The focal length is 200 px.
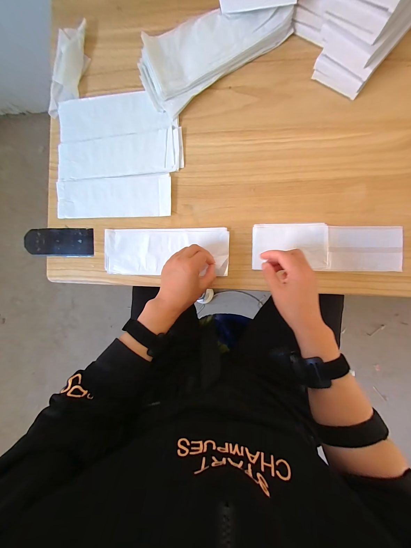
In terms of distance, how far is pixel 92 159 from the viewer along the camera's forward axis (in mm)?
430

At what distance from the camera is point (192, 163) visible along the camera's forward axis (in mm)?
403

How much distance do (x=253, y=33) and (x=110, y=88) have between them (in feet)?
0.985

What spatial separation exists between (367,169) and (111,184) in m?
0.486

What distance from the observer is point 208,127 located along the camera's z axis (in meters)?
0.395

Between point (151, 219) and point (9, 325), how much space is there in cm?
120.4

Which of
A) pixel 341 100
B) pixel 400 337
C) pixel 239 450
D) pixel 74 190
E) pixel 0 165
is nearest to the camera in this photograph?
pixel 239 450

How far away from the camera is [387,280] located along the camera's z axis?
36.2cm

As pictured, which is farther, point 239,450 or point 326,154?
point 326,154

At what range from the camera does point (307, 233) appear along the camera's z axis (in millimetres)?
370

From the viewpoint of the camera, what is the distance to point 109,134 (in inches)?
16.88

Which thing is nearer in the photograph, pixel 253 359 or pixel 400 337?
pixel 253 359

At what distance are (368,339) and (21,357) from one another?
1702mm

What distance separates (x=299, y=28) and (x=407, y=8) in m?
0.155

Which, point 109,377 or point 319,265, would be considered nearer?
point 109,377

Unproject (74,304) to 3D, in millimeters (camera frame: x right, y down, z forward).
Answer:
(-668, 155, 1034)

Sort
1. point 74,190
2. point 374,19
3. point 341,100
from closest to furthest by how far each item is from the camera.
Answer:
1. point 374,19
2. point 341,100
3. point 74,190

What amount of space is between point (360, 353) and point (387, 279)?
623mm

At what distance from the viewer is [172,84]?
0.373 metres

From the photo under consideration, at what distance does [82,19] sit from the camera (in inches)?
17.28

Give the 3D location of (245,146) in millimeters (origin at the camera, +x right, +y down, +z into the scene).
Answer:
(75, -243, 387)

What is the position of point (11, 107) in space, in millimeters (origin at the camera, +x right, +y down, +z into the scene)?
(-996, -855, 1044)

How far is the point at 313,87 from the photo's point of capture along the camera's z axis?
1.216 ft
